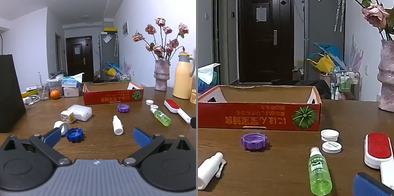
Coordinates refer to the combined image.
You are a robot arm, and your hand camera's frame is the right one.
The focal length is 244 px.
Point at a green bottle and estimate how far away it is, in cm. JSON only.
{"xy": [320, 173], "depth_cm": 36.0}
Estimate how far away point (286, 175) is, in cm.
41.2
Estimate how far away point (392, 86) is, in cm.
73.6
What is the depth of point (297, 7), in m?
4.628
